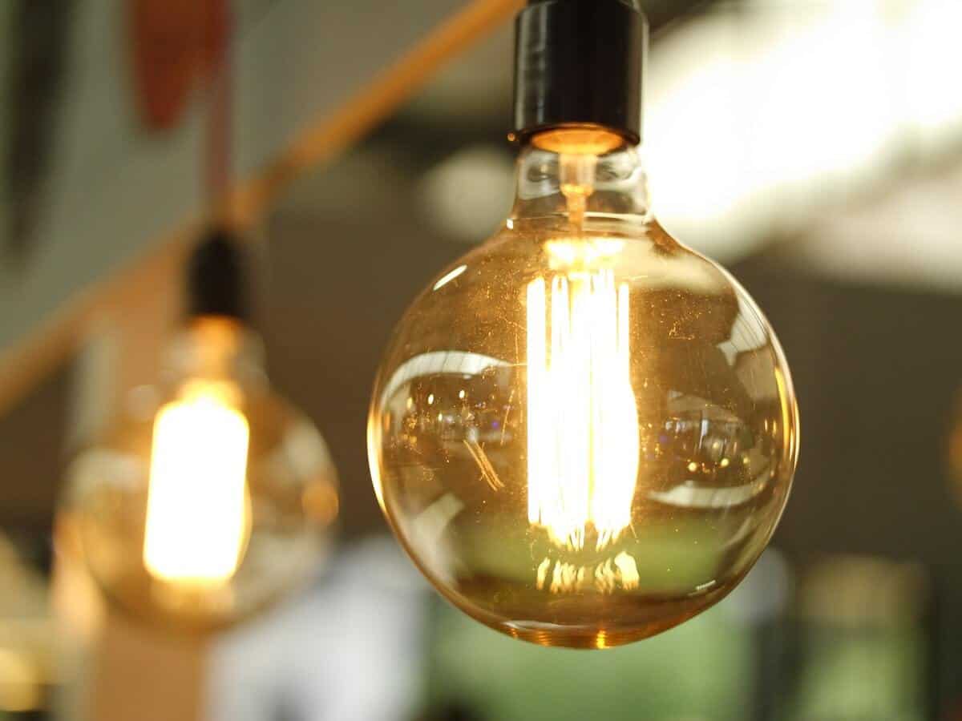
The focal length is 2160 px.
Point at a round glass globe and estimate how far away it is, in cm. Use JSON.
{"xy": [584, 432], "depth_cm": 60.6}
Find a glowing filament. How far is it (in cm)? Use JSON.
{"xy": [579, 408], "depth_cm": 60.5}
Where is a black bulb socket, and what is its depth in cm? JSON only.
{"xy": [217, 278], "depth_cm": 123.0}
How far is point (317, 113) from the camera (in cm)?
127.9
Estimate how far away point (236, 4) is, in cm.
150.8
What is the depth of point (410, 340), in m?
0.63
